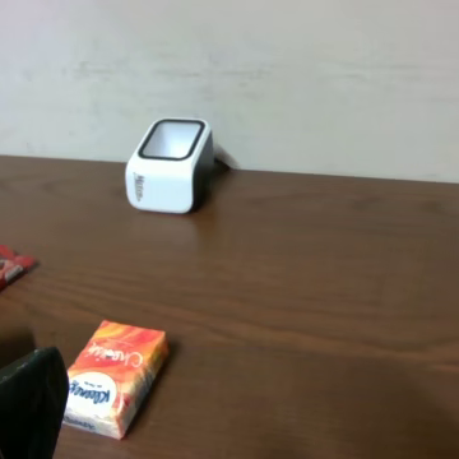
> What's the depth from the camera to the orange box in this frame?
273 millimeters
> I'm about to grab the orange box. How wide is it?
52 millimeters
